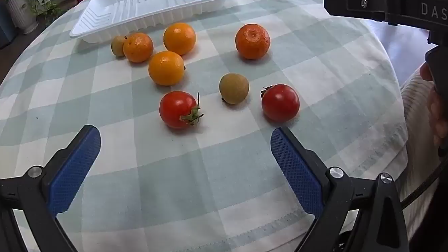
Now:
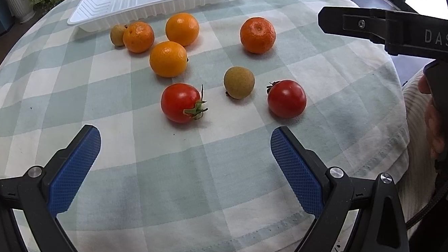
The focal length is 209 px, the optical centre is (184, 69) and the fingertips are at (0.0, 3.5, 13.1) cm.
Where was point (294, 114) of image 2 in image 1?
[287, 117]
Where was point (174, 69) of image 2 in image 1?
[172, 77]
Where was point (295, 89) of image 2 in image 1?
[288, 93]
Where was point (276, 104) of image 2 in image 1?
[270, 108]
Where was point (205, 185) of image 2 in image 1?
[202, 188]
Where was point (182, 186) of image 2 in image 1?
[180, 189]
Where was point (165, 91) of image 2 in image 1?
[163, 98]
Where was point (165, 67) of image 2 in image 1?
[163, 76]
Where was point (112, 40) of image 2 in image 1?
[112, 51]
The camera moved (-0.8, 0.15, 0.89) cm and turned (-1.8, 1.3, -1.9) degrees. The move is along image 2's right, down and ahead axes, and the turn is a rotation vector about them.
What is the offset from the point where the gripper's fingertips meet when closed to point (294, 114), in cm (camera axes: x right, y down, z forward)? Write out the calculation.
Same point in image 1: (287, 117)
Lens distortion: too large to triangulate
Depth ≈ 15.4 cm
Right of the camera ≈ 9.1 cm
Down from the camera ≈ 3.8 cm
Offset = (right, down, depth) - fingertips = (9.1, 3.8, 15.4) - (0.0, 3.5, 13.1) = (9.1, 0.3, 2.3) cm
Between the fingers? no
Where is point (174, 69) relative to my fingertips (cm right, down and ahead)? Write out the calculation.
Same point in image 1: (172, 77)
Lens distortion: small
Without the rotation = (172, 77) rotated by (1.8, -1.3, 1.9) degrees = (167, 70)
Disparity in x = 167 - 174 = -7 px, too small to triangulate
Depth ≈ 21.5 cm
Right of the camera = (x - centre x) * depth / focal length = (174 - 184) * 21.5 / 209 = -1.0 cm
Down from the camera = (y - centre y) * depth / focal length = (69 - 69) * 21.5 / 209 = 0.0 cm
Offset = (right, down, depth) - fingertips = (-1.0, 0.0, 21.5) - (0.0, 3.5, 13.1) = (-1.0, -3.5, 8.4) cm
Between the fingers? no
